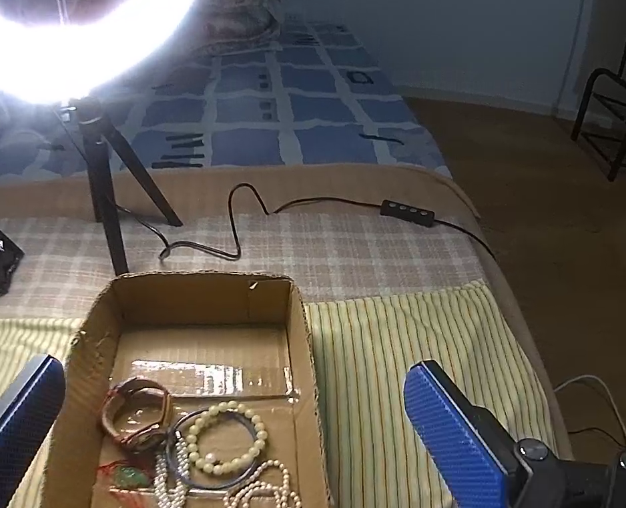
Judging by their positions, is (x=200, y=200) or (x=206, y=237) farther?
(x=200, y=200)

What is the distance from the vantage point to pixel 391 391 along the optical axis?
34.1cm

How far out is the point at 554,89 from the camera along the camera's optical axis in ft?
5.522

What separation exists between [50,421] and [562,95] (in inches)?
89.49

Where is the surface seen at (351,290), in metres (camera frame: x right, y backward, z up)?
(0.041, -0.427, -0.038)

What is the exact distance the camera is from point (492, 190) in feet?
4.071

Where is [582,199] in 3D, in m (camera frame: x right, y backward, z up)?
(0.999, -1.257, 0.181)

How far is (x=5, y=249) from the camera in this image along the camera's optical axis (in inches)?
14.70

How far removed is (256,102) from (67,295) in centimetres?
55.9

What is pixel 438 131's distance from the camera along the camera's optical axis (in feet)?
4.868

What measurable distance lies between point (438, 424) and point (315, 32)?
4.574ft

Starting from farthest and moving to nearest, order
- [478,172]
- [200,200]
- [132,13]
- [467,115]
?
[467,115] > [478,172] > [200,200] > [132,13]

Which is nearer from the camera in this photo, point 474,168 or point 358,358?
point 358,358

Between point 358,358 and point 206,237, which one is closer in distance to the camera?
point 358,358

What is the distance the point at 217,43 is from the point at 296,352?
0.950 meters

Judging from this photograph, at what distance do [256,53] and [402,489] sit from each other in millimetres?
1076

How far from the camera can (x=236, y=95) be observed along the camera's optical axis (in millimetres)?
812

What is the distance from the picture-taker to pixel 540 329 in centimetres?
85.0

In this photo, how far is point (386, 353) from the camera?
1.209 ft

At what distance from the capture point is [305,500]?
253 millimetres

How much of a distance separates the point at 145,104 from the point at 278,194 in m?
0.439

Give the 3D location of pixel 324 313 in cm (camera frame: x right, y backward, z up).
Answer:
(1.2, -39.6, -5.7)

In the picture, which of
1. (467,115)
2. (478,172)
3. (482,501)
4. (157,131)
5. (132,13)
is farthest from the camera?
(467,115)
